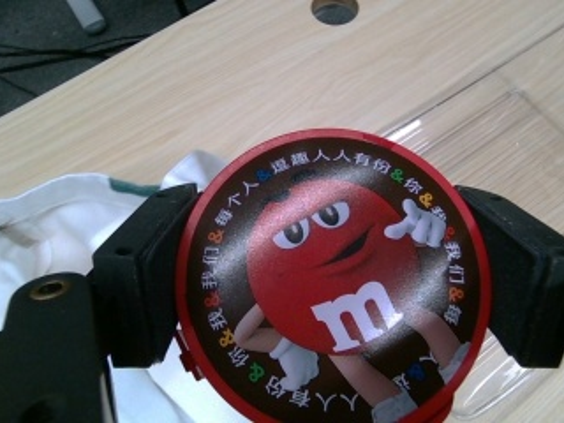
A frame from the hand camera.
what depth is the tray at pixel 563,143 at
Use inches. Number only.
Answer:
12.8
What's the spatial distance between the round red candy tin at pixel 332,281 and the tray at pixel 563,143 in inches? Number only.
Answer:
13.8
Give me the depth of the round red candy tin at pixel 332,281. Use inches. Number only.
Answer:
3.2
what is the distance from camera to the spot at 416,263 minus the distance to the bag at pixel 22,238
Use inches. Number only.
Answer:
-7.2
